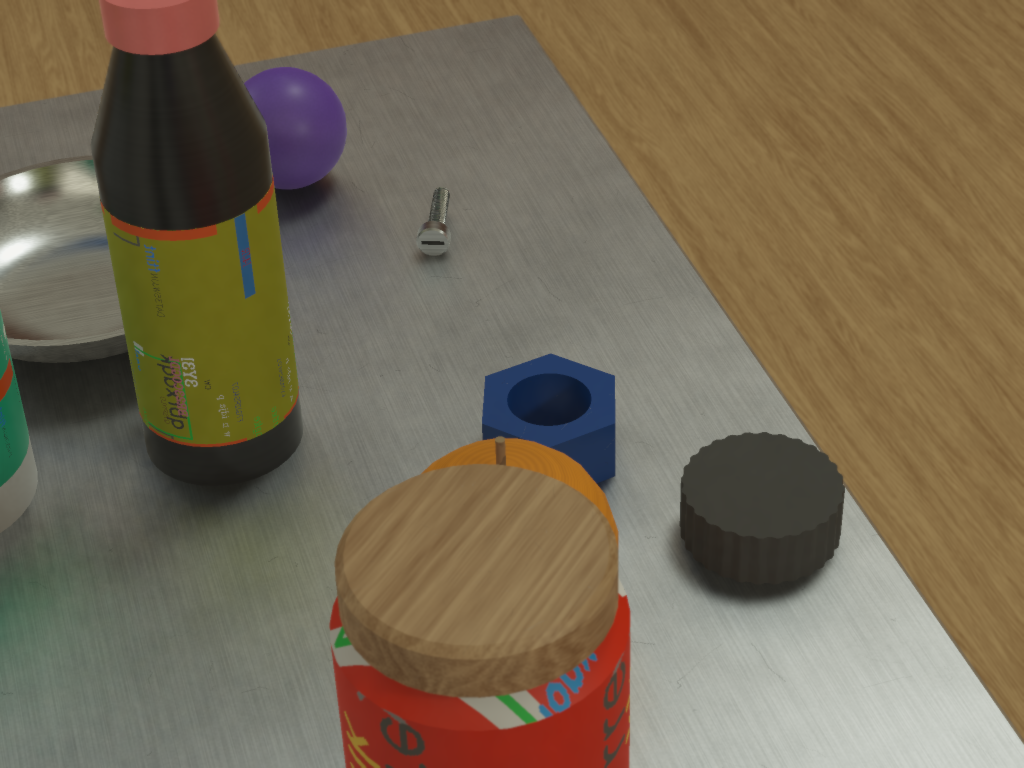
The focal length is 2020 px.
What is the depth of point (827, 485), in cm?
56.2
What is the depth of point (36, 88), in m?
2.349
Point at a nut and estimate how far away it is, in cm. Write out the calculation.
Pixel: (554, 403)
Opposite edges: (484, 386), (614, 432)
Size in pixels = √((614 − 484)² + (432 − 386)²) = 138 px
Physical size ≈ 4.2 cm
Depth = focal length × physical size / size in pixels = 2020 × 4.2 / 138 = 61.5 cm
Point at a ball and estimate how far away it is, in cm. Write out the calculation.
Pixel: (299, 124)
Opposite edges: (285, 67), (318, 180)
Size in pixels = √((318 − 285)² + (180 − 67)²) = 118 px
Physical size ≈ 4.1 cm
Depth = focal length × physical size / size in pixels = 2020 × 4.1 / 118 = 70.2 cm
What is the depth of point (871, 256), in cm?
202.7
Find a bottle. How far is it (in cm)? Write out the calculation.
Pixel: (195, 246)
Opposite edges: (109, 249), (278, 227)
Size in pixels = √((278 − 109)² + (249 − 227)²) = 170 px
Physical size ≈ 4.7 cm
Depth = focal length × physical size / size in pixels = 2020 × 4.7 / 170 = 55.8 cm
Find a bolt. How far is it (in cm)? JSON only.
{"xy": [435, 227], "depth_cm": 68.0}
